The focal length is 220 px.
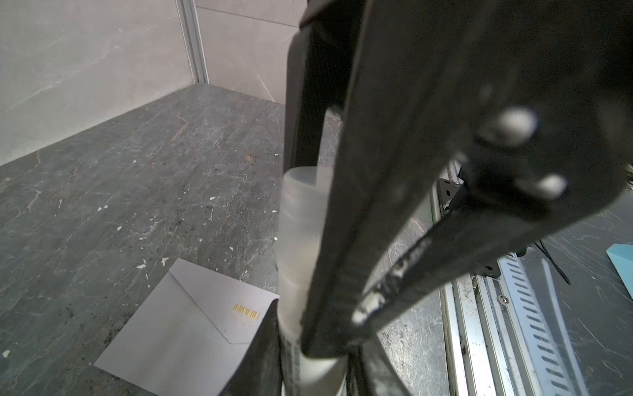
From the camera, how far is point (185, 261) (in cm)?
28.2

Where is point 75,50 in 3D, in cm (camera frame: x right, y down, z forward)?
(-47.6, -25.2, 43.4)

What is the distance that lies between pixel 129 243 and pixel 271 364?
32.2 centimetres

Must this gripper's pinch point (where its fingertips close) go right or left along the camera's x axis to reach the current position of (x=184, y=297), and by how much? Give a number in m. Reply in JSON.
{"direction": "left", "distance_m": 0.150}

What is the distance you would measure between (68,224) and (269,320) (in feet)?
1.273

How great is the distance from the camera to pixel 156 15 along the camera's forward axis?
56.4cm

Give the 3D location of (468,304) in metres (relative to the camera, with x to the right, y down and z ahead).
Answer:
(0.200, 0.144, 0.290)

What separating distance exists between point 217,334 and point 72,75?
559mm

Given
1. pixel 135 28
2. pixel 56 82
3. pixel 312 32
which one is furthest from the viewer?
pixel 135 28

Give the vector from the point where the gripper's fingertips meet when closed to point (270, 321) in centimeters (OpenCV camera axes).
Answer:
(-1.6, -0.5, -1.3)

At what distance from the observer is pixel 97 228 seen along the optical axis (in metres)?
0.302

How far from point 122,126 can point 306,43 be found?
596 mm

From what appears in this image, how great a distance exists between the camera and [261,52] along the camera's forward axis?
651mm

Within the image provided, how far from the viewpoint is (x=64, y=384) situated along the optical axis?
194 millimetres

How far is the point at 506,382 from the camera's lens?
23.3 cm

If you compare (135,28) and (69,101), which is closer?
(69,101)

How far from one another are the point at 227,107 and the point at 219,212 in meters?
0.361

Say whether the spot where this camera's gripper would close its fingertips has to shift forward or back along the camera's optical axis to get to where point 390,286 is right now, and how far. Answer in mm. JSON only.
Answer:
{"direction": "back", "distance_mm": 36}

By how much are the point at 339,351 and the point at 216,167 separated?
1.370ft

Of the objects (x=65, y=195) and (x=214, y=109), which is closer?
(x=65, y=195)

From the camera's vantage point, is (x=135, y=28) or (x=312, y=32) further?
(x=135, y=28)

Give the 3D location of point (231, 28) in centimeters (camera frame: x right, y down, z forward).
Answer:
(-24.5, -42.7, 63.6)

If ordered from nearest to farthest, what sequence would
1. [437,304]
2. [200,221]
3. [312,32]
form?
1. [312,32]
2. [437,304]
3. [200,221]

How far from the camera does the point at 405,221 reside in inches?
1.56

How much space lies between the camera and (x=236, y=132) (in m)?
0.517

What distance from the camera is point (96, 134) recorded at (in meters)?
0.448

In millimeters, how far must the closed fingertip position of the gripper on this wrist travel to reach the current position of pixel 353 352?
25
